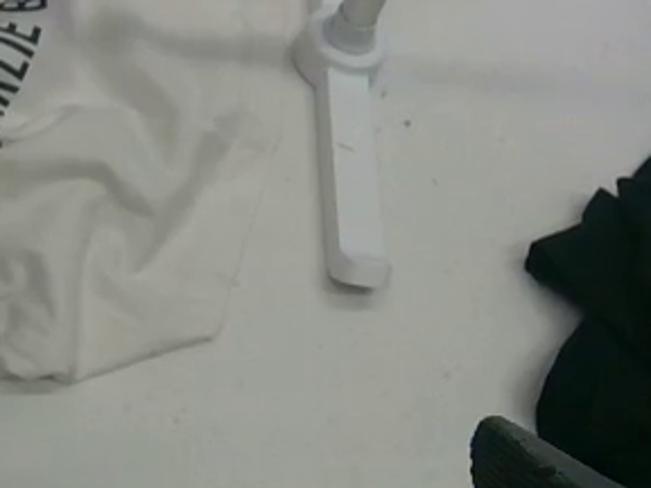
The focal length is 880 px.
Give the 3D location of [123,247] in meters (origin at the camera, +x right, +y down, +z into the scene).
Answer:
(-0.108, 0.002, 0.463)

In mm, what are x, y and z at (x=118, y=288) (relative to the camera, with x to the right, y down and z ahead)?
(-108, 23, 451)

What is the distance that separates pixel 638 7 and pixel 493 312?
367mm

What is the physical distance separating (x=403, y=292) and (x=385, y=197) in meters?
0.068

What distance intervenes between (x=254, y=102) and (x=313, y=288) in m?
0.130

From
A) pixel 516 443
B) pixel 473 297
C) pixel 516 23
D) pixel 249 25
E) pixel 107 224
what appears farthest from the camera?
pixel 516 23

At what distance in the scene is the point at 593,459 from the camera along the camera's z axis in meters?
0.481

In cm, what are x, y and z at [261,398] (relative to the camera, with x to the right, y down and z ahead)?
(-3.4, 8.1, 45.7)

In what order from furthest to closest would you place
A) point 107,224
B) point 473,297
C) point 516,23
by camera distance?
1. point 516,23
2. point 473,297
3. point 107,224

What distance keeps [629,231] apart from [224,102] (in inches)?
10.23

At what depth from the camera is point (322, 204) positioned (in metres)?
0.543

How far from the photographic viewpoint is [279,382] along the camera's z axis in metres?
0.466

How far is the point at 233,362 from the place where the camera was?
0.462 m

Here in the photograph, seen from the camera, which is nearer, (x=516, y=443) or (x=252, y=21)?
(x=516, y=443)

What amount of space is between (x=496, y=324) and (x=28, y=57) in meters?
0.313

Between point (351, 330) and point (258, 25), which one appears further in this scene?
point (258, 25)

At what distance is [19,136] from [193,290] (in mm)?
122

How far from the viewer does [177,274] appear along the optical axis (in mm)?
474

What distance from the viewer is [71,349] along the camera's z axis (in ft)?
1.380

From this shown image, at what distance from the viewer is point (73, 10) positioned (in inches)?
20.99

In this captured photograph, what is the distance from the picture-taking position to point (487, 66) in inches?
26.29

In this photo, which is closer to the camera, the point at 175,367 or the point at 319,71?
the point at 175,367

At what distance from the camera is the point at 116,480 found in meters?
0.405
